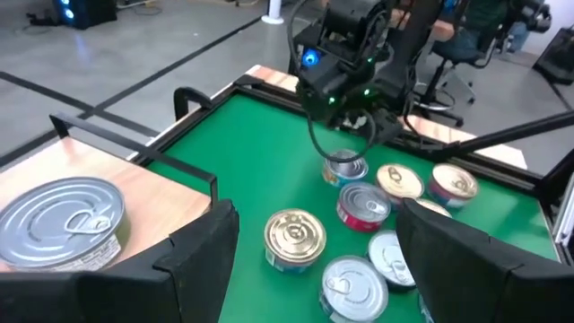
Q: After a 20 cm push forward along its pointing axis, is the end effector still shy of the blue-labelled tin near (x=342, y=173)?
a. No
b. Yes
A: b
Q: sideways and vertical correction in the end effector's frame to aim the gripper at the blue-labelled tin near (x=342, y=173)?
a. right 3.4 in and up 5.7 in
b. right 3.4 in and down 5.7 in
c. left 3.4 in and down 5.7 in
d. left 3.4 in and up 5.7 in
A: b
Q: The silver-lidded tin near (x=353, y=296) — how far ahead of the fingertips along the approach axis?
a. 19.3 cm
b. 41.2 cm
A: a
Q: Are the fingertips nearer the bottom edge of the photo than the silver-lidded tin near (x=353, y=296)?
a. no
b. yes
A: a
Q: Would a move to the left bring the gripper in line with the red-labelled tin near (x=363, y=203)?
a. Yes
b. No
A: b
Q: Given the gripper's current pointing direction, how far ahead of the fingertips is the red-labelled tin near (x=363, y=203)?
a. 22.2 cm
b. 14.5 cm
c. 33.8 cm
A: c
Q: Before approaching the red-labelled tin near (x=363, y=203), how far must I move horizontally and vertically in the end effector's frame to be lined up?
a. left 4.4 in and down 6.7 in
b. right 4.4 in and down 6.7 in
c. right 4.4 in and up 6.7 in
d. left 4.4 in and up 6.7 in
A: b
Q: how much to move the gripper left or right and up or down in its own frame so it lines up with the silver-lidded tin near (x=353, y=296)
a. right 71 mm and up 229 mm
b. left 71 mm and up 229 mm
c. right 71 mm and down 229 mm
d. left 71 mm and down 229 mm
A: c
